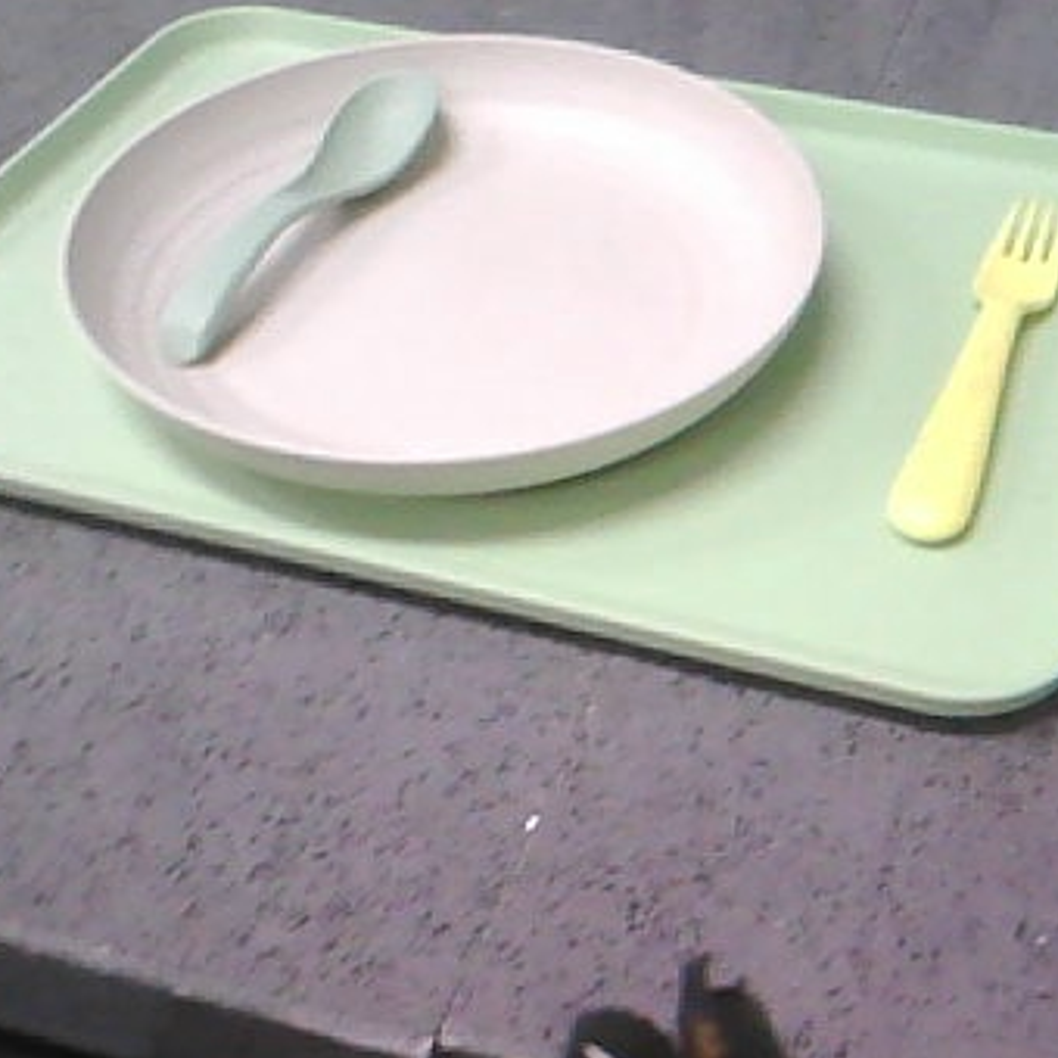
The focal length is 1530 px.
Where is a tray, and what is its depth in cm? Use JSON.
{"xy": [732, 549], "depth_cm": 40.4}
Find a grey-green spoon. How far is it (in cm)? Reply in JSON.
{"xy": [381, 129], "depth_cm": 51.5}
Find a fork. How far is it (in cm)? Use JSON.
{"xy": [941, 480], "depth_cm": 41.6}
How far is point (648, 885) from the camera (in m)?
0.337
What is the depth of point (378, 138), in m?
0.513
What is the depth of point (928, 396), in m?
0.447
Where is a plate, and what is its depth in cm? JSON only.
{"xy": [595, 253], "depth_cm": 49.2}
